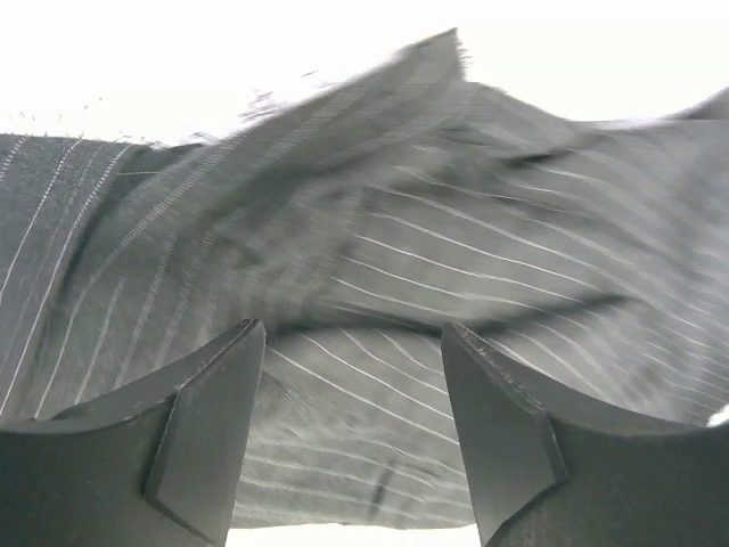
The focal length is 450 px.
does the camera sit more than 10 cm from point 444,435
Yep

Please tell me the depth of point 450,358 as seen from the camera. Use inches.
Somewhere near 5.5 in.

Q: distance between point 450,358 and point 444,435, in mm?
145 mm or so.

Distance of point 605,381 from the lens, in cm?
I'd say 32.2 cm.

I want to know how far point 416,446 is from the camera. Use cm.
I'd estimate 26.1 cm.

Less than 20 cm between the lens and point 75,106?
Yep

